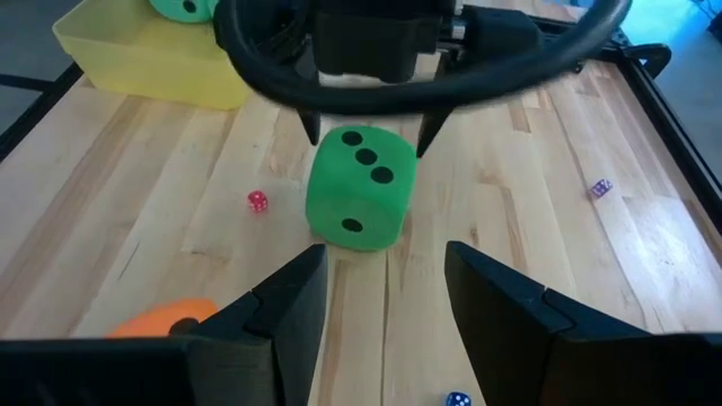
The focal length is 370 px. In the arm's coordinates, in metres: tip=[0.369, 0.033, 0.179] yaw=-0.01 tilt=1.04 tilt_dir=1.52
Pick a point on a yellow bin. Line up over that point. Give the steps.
Yellow bin: at (151, 56)
Going straight down, the gripper lands at: (353, 397)
Offset right in the picture: about -0.207 m
Offset up in the picture: about 0.276 m
Picture right, in the arm's axes = (cos(yaw), sin(yaw)) = (cos(-0.01), sin(-0.01)) = (1.000, -0.010)
Picture up, in the arm's axes = (-sin(yaw), cos(yaw)) = (0.010, 1.000)
Move = offset right * picture right + offset up * picture up = -0.207 * (1.000, -0.010) + 0.276 * (0.010, 1.000) = (-0.204, 0.278) m
New position = tip + move = (0.369, 0.033) + (-0.204, 0.278) = (0.165, 0.311) m
Distance to move = sqrt((-0.204)^2 + 0.278^2) = 0.345 m
Already lined up (within 0.02 m)? 0.345 >= 0.02, so no
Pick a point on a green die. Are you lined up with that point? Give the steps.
Green die: at (364, 164)
Going straight down, the gripper lands at: (353, 397)
Offset right in the picture: about 0.001 m
Offset up in the picture: about 0.143 m
Picture right, in the arm's axes = (cos(yaw), sin(yaw)) = (cos(-0.01), sin(-0.01)) = (1.000, -0.010)
Picture up, in the arm's axes = (-sin(yaw), cos(yaw)) = (0.010, 1.000)
Move = offset right * picture right + offset up * picture up = 0.001 * (1.000, -0.010) + 0.143 * (0.010, 1.000) = (0.002, 0.143) m
New position = tip + move = (0.369, 0.033) + (0.002, 0.143) = (0.371, 0.176) m
Distance to move = sqrt(0.002^2 + 0.143^2) = 0.143 m
Lined up (within 0.02 m)? 0.143 >= 0.02, so no
